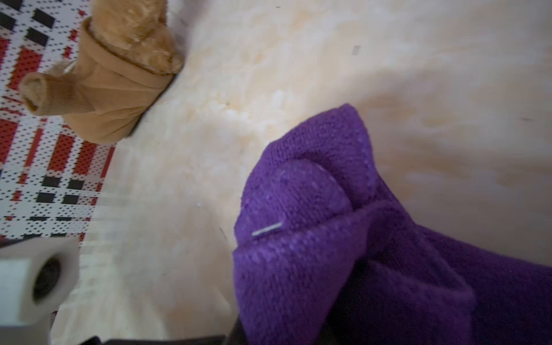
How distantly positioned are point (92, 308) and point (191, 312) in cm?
25.9

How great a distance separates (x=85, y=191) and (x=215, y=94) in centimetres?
43.7

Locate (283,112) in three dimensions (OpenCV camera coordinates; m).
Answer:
(0.006, -0.045, 0.158)

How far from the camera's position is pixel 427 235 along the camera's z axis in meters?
0.086

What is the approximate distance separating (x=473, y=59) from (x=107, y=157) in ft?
1.979

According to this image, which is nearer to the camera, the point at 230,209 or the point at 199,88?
the point at 230,209

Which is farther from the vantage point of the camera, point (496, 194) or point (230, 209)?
point (230, 209)

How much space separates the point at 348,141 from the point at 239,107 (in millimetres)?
146

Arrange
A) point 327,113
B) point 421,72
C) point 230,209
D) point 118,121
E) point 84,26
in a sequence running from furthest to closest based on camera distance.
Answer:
1. point 118,121
2. point 84,26
3. point 230,209
4. point 421,72
5. point 327,113

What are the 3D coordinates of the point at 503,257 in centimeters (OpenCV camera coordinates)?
(9.3, 3.3, 7.8)

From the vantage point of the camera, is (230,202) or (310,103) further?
(230,202)

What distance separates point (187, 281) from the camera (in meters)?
0.181

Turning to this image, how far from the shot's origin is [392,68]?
0.116m

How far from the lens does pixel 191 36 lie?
0.296m

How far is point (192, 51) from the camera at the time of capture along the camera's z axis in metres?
0.282

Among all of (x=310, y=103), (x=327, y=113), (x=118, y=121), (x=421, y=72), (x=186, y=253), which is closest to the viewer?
(x=327, y=113)

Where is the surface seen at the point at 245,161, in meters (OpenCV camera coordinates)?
(-0.027, -0.008, 0.171)

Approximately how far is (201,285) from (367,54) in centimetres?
21.2

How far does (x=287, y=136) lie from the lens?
0.081 metres

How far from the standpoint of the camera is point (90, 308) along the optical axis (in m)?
0.300

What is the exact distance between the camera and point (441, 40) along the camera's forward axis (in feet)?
0.343

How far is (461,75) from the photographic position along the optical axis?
0.096m

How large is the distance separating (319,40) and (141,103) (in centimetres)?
27.7
